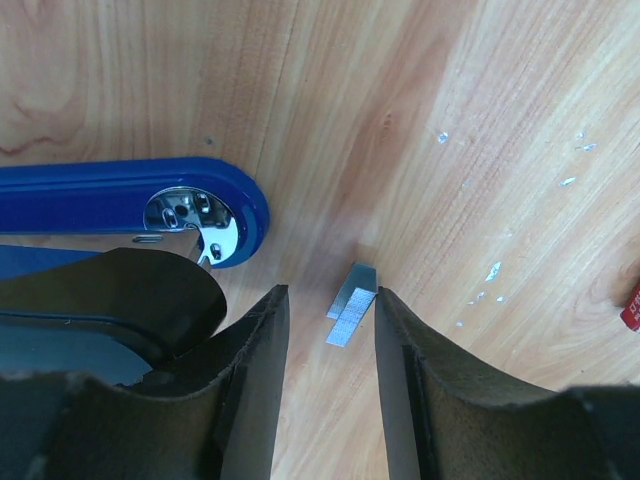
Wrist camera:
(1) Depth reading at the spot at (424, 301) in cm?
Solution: 15.5 cm
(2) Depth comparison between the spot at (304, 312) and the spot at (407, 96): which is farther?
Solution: the spot at (304, 312)
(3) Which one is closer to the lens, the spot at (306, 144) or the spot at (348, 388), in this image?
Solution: the spot at (306, 144)
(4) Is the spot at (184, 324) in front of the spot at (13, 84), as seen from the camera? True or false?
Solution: true
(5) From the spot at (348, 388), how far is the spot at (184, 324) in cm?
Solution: 11.6 cm
